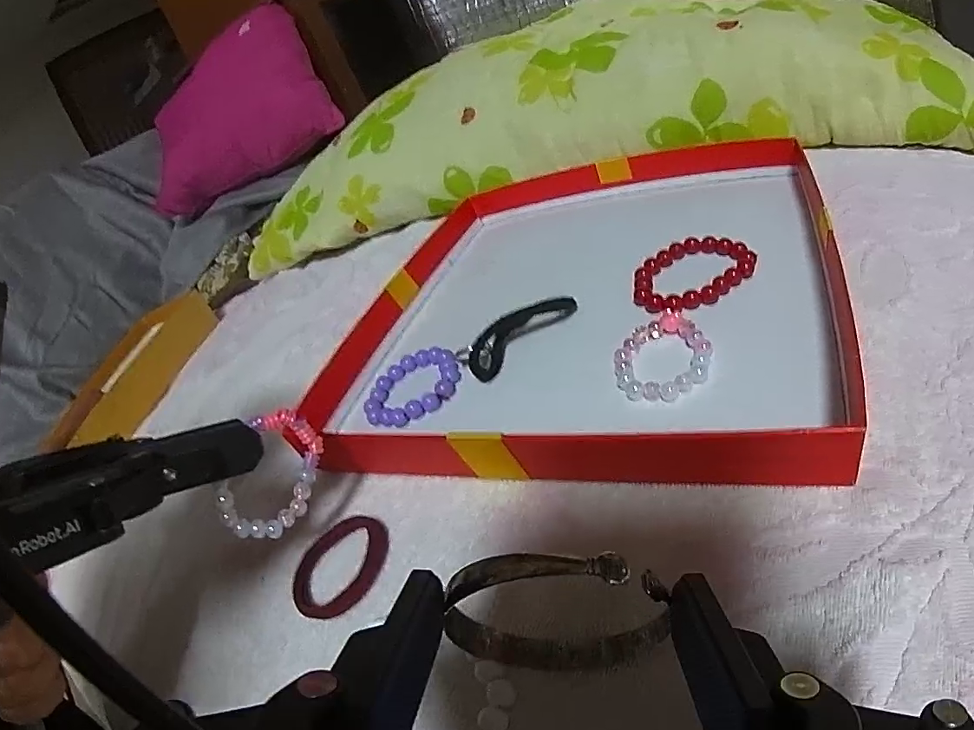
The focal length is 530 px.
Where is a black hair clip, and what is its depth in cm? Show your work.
Pixel: (486, 356)
Endpoints: (470, 369), (559, 297)
Apparent span = √((559 − 470)² + (369 − 297)²) = 114 px
Actual span ≈ 6.0 cm
Depth = focal length × actual span / apparent span = 530 × 6.0 / 114 = 27.9 cm
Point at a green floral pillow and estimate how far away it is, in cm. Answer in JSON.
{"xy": [672, 67], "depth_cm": 34.9}
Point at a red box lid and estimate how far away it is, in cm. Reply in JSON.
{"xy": [681, 457], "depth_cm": 17.5}
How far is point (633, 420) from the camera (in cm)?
21.3
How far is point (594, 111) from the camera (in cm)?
38.6
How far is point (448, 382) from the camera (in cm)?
26.4
